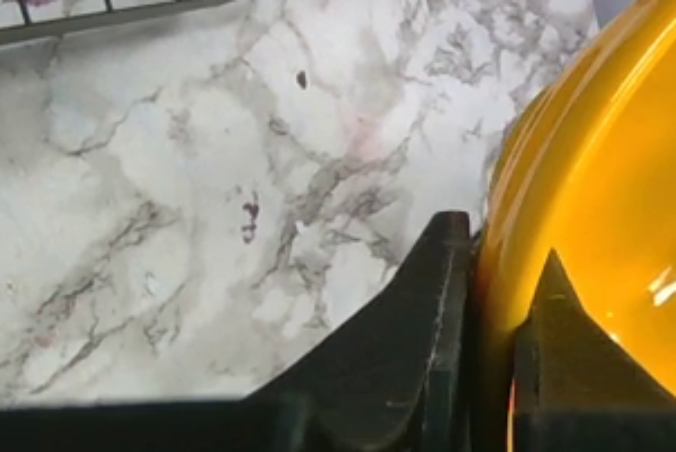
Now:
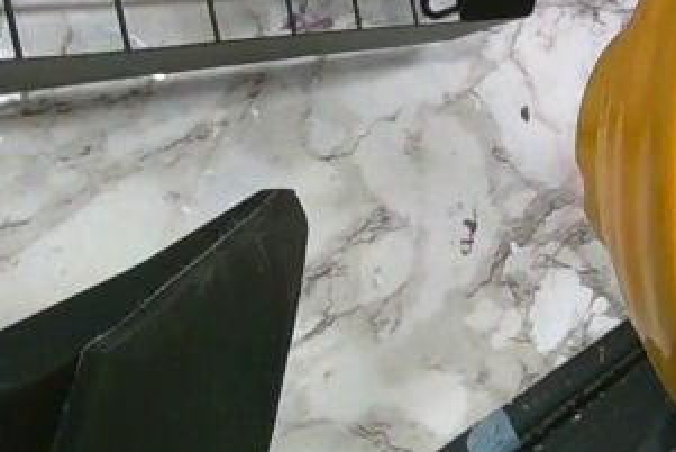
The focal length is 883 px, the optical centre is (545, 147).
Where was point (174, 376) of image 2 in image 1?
on the gripper
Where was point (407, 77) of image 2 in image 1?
[166, 50]
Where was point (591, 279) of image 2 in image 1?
[383, 250]
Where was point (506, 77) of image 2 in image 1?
[279, 40]
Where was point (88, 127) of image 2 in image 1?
out of view
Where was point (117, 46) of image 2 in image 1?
out of view
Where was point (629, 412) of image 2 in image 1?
hidden
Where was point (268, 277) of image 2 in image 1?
on the gripper
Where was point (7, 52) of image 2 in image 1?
out of view
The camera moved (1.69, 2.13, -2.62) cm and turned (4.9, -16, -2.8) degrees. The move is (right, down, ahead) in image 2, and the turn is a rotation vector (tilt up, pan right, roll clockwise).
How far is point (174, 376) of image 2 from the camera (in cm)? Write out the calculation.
Same point in image 1: it moves with the camera, so can't triangulate
Depth: about 9.8 cm
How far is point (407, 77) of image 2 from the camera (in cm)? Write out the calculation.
Same point in image 1: (166, 50)
Lens distortion: small
Without the rotation = (166, 50) rotated by (-4.9, 16, 2.8) degrees = (437, 119)
Disparity in y = 119 - 77 = 42 px
Pixels from centre = 119 - 147 = -28 px
Depth = (focal length * move down - pixels from centre * move ahead) / disparity = (883 * 2.13 - (-28) * (-2.62)) / 42 = (1880.79 - 73.36) / 42 = 1807.43 / 42 = 43.0 cm
